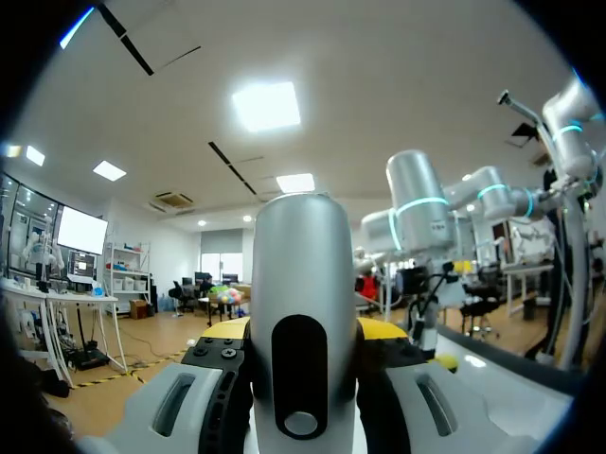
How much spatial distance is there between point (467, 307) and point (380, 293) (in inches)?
111.46

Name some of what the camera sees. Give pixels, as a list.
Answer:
- probe (302, 283)

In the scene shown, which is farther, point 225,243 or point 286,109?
point 225,243

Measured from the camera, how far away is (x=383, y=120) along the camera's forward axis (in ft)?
6.442

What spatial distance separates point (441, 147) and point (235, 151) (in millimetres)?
2982

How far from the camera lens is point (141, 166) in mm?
2199

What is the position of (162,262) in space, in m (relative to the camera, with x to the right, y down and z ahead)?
(-3.861, 0.756, 4.277)

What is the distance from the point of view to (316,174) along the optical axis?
3247 mm

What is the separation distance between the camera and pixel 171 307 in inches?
169.31

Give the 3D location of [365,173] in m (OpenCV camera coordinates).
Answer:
(0.991, -1.034, 3.220)

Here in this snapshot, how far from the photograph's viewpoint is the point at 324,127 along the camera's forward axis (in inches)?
83.67

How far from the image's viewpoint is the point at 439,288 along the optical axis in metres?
0.239

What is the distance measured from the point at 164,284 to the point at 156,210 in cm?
195.4

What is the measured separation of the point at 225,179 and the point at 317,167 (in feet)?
5.073

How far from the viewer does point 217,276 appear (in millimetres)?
5164

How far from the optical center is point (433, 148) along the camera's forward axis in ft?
7.699

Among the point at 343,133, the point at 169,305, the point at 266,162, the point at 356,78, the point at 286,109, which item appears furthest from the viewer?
the point at 169,305

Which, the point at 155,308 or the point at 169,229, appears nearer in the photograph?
the point at 155,308
